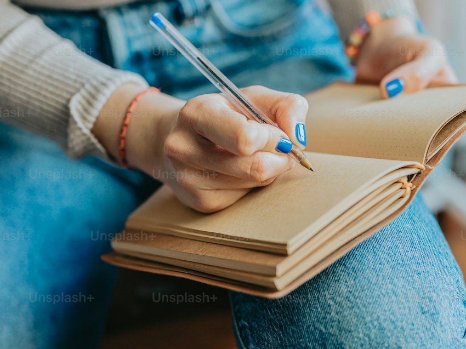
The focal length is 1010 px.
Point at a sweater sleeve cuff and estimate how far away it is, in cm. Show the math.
Position in the image: (92, 109)
Opposite edges: (69, 157), (116, 70)
Apparent size = √((116 − 69)² + (157 − 70)²) = 99 px
True size ≈ 6.7 cm
Distance = focal length × true size / apparent size = 1010 × 6.7 / 99 = 68.4 cm
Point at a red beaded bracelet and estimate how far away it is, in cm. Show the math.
Position in the image: (126, 123)
Opposite edges: (118, 159), (147, 87)
Apparent size = √((147 − 118)² + (159 − 87)²) = 78 px
True size ≈ 5.2 cm
Distance = focal length × true size / apparent size = 1010 × 5.2 / 78 = 67.3 cm
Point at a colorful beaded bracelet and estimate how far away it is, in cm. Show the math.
Position in the image: (368, 27)
Opposite edges: (344, 44), (408, 11)
Apparent size = √((408 − 344)² + (44 − 11)²) = 72 px
True size ≈ 5.7 cm
Distance = focal length × true size / apparent size = 1010 × 5.7 / 72 = 80.0 cm
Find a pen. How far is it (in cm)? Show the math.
Position in the image: (218, 79)
Opposite edges: (152, 15), (313, 167)
Apparent size = √((313 − 152)² + (167 − 15)²) = 221 px
True size ≈ 13.5 cm
Distance = focal length × true size / apparent size = 1010 × 13.5 / 221 = 61.7 cm
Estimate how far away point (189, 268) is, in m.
0.611
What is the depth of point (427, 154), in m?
0.610
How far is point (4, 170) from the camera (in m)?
0.730
